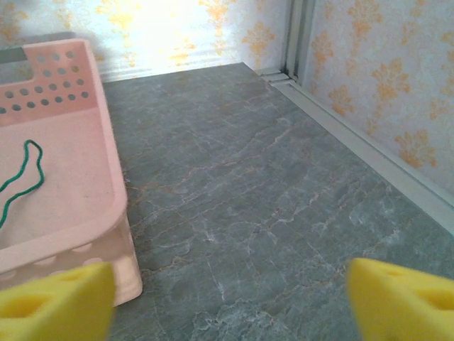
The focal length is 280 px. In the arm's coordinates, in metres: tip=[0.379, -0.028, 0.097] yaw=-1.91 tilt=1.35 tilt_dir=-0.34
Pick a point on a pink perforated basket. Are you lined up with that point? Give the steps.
Pink perforated basket: at (54, 214)
Spot straight below the gripper: below the picture
Error right in the picture ≈ -0.141 m
Error up in the picture ≈ 0.097 m
Picture right, in the arm's axes = (cos(yaw), sin(yaw)) = (cos(-1.91), sin(-1.91)) = (-0.333, -0.943)
Picture up, in the arm's axes = (-sin(yaw), cos(yaw)) = (0.943, -0.333)
Move = error right * picture right + error up * picture up = -0.141 * (-0.333, -0.943) + 0.097 * (0.943, -0.333) = (0.138, 0.101) m
New position = tip + move = (0.379, -0.028) + (0.138, 0.101) = (0.517, 0.073) m
Distance to move = sqrt(0.138^2 + 0.101^2) = 0.171 m
Lined up (within 0.02 m)? 0.171 >= 0.02, so no
